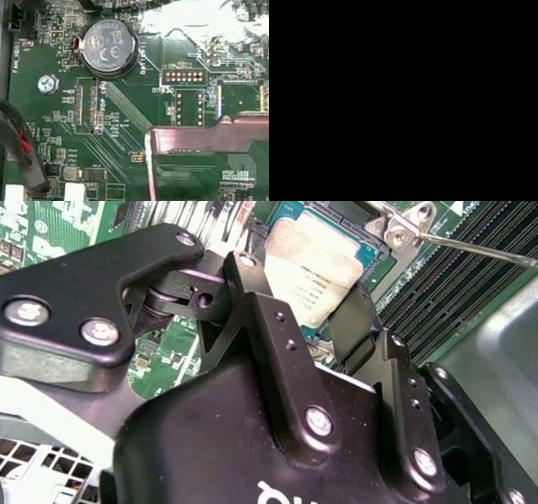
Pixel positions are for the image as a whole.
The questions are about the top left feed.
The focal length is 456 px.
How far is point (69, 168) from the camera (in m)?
0.157
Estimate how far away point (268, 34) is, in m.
0.158
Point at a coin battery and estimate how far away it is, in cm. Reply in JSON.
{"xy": [106, 44], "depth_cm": 15.4}
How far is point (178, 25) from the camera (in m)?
0.161
